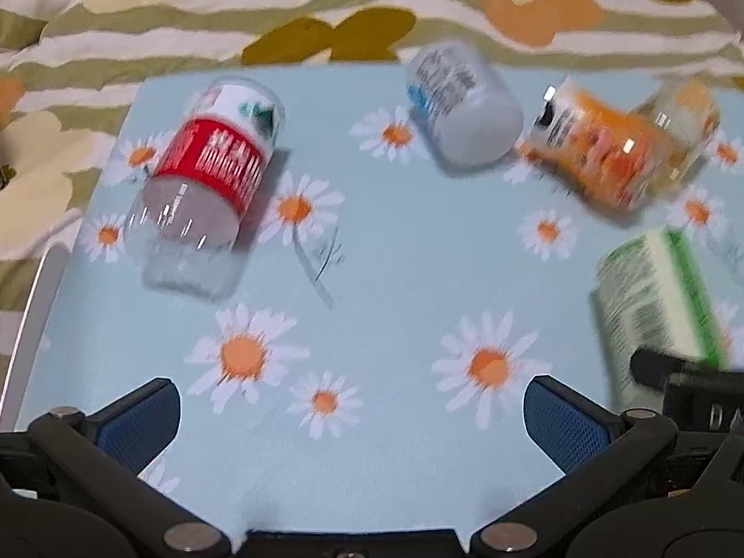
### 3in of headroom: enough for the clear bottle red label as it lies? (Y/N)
Y

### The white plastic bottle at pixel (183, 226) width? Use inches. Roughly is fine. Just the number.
2

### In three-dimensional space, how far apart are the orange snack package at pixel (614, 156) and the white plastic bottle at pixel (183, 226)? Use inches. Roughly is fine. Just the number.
10

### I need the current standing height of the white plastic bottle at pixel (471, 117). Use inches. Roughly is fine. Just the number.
2

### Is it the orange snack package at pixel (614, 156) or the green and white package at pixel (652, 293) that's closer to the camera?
green and white package

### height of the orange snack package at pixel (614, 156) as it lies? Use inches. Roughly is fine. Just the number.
2

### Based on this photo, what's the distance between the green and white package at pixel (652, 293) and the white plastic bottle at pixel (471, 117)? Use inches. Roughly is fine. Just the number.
6

